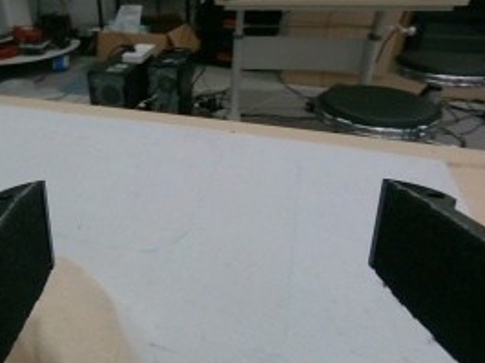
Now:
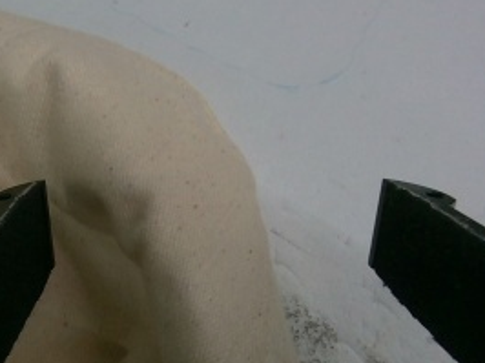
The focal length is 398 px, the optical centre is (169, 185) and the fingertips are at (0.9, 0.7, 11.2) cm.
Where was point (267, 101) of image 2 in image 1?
[138, 262]
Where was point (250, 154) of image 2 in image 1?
[130, 298]
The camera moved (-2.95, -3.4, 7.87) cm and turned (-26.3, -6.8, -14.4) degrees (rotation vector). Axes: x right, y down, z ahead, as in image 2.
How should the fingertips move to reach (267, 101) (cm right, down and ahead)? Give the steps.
In image 1: (138, 262)
Lens distortion: small
Corrected for the turn = (138, 262) rotated by (26.3, 6.8, 14.4) degrees = (191, 73)
Disparity in x = 191 - 267 = -76 px
Pixels from centre = 191 - 169 = 22 px
Depth = (focal length * move right - pixels from centre * move ahead) / disparity = (398 * (-2.95) - 22 * 7.87) / (-76) = (-1174.1 - 173.14) / (-76) = -1347.24 / (-76) = 17.7 cm
Right of the camera = (x - centre x) * depth / focal length = (267 - 169) * 17.7 / 398 = 4.4 cm
Down from the camera = (y - centre y) * depth / focal length = (101 - 185) * 17.7 / 398 = -3.7 cm
Offset = (right, down, depth) - fingertips = (4.4, -3.7, 17.7) - (0.9, 0.7, 11.2) = (3.5, -4.4, 6.5) cm
Would the fingertips close on that exact spot? no
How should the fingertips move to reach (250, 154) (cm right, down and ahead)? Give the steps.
In image 1: (130, 298)
Lens distortion: small
Corrected for the turn = (130, 298) rotated by (26.3, 6.8, 14.4) degrees = (175, 106)
Disparity in x = 175 - 250 = -75 px
Pixels from centre = 175 - 169 = 6 px
Depth = (focal length * move right - pixels from centre * move ahead) / disparity = (398 * (-2.95) - 6 * 7.87) / (-75) = (-1174.1 - 47.22) / (-75) = -1221.32 / (-75) = 16.3 cm
Right of the camera = (x - centre x) * depth / focal length = (250 - 169) * 16.3 / 398 = 3.3 cm
Down from the camera = (y - centre y) * depth / focal length = (154 - 185) * 16.3 / 398 = -1.3 cm
Offset = (right, down, depth) - fingertips = (3.3, -1.3, 16.3) - (0.9, 0.7, 11.2) = (2.4, -2.0, 5.1) cm
Would the fingertips close on that exact spot? no
